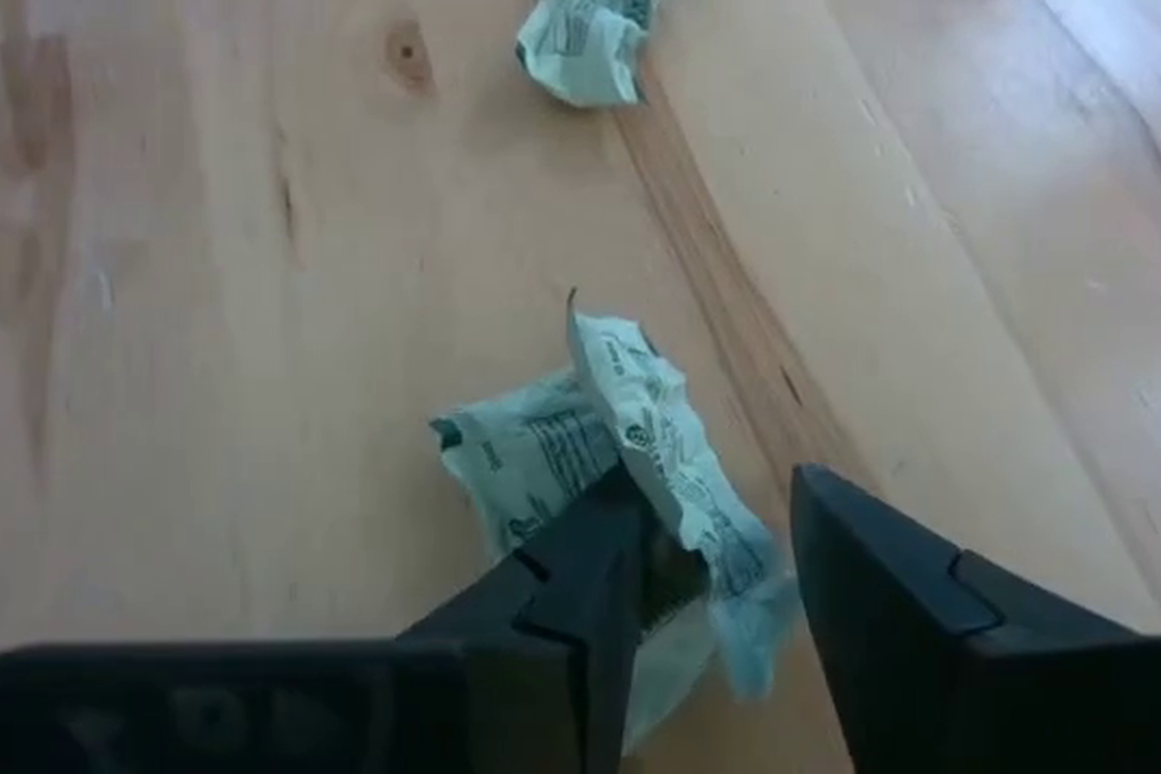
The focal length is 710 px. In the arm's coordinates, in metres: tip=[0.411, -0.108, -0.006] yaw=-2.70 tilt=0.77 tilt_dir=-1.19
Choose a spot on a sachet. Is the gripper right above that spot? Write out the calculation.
Sachet: at (606, 463)
Spot straight below the gripper: (732, 502)
Gap right in the image ≈ -0.019 m
Gap up in the image ≈ 0.004 m
Image right, in the arm's axes = (cos(yaw), sin(yaw)) = (cos(-2.70), sin(-2.70)) = (-0.904, -0.427)
Image up, in the arm's axes = (-sin(yaw), cos(yaw)) = (0.427, -0.904)
Move = gap right × image right + gap up × image up = -0.019 × (-0.904, -0.427) + 0.004 × (0.427, -0.904) = (0.019, 0.004) m
New position = tip + move = (0.411, -0.108) + (0.019, 0.004) = (0.430, -0.104) m
Length of the move = √(0.019² + 0.004²) = 0.019 m
Lined up (within 0.02 m)? 0.019 < 0.02, so yes
